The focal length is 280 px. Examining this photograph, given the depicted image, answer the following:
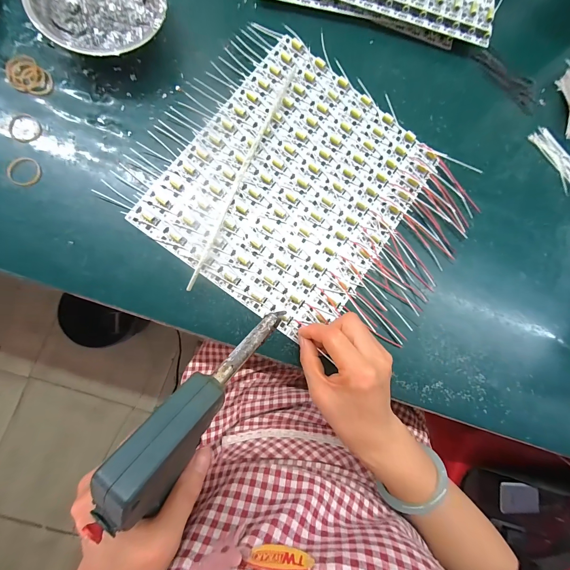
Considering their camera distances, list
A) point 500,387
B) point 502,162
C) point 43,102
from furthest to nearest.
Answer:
1. point 502,162
2. point 500,387
3. point 43,102

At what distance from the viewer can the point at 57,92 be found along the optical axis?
0.963 ft

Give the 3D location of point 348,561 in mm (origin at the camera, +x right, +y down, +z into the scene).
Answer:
(40, 175, 178)

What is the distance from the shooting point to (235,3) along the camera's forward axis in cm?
33.1

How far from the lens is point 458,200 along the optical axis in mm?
351

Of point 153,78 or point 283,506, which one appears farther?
point 153,78

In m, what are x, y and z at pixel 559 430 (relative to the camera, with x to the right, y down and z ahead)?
(0.329, 0.174, 0.337)

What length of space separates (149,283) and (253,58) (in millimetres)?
282

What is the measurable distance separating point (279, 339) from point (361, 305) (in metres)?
0.100

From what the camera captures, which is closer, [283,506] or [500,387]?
[283,506]

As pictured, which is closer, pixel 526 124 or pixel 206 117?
pixel 206 117

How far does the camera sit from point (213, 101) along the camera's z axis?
0.316m

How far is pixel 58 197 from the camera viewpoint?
0.943 feet

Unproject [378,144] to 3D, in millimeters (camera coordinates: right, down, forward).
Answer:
(114, -171, 342)

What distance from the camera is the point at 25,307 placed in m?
0.914

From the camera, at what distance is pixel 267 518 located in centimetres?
21.1

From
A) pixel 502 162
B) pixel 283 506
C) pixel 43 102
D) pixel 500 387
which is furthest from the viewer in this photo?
pixel 502 162

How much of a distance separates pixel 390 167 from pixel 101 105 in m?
0.329

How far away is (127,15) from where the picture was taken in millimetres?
304

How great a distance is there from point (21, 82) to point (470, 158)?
0.513 meters

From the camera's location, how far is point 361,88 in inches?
13.39

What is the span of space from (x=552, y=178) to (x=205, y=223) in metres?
0.455

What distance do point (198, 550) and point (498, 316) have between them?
0.378 m
